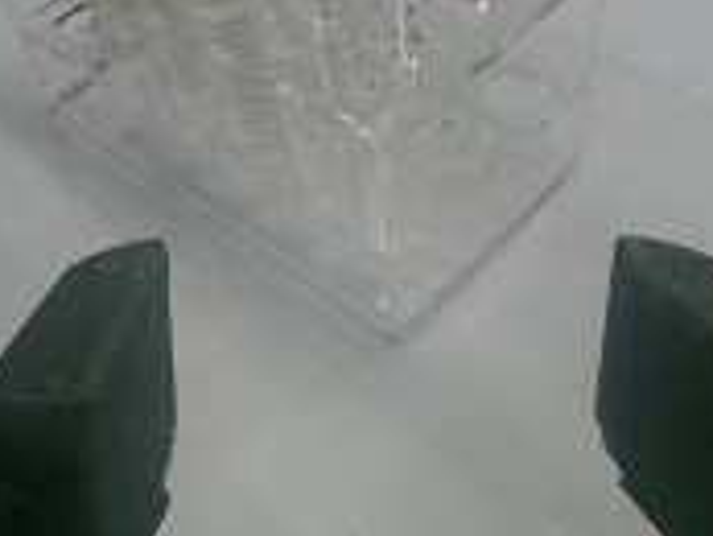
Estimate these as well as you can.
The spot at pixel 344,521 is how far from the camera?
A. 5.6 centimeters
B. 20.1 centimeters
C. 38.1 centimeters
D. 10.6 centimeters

B

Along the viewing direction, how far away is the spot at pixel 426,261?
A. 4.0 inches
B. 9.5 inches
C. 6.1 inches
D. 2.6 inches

B

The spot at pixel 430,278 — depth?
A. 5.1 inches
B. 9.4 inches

B

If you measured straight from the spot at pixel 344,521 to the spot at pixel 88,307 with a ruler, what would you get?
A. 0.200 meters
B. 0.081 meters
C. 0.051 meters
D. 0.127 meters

D

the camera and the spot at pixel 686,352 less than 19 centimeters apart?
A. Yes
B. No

A

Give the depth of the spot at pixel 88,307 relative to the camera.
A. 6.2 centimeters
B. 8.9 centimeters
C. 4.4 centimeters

B

